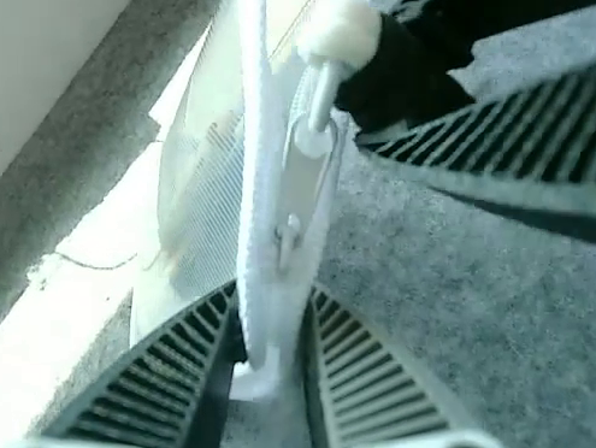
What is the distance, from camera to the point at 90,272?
1.088ft

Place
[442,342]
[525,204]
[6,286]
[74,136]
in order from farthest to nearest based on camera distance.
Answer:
[74,136] > [6,286] > [442,342] > [525,204]

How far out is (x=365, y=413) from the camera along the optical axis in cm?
8.7

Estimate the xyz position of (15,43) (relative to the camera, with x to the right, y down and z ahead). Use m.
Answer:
(-0.216, -0.138, 0.405)

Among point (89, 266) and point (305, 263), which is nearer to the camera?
point (305, 263)

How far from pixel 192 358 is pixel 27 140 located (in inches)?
15.71

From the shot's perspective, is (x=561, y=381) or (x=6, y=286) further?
(x=6, y=286)

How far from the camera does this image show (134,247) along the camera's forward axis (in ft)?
1.07

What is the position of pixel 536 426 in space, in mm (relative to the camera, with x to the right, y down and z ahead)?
(85, 72, 201)

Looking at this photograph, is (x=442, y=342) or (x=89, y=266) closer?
(x=442, y=342)

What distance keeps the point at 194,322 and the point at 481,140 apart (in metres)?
0.07

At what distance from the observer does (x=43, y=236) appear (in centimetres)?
36.6

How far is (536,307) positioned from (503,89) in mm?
108

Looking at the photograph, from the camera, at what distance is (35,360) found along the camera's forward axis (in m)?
0.32

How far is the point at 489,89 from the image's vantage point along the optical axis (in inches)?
10.59

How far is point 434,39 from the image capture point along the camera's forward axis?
0.381 ft

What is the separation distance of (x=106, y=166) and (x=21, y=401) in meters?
0.16

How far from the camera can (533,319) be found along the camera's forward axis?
0.710 feet

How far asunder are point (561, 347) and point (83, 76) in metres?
0.39

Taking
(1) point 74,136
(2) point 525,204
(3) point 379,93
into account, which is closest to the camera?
(2) point 525,204

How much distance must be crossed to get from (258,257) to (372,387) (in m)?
0.04

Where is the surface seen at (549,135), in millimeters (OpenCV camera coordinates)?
(34, -12, 75)

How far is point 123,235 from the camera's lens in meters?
0.33
